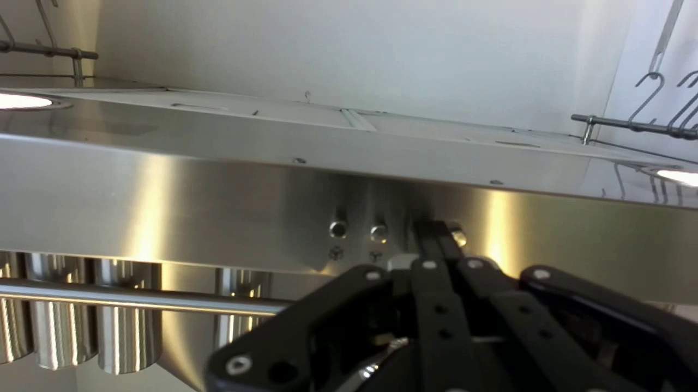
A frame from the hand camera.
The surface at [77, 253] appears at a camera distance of 6.5 inches.
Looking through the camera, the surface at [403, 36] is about 23.5 inches away.
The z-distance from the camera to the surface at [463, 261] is 5.0 inches.
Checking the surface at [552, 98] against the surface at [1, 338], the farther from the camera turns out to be the surface at [552, 98].
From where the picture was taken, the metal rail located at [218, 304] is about 7.7 inches away.
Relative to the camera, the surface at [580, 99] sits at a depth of 25.0 inches.
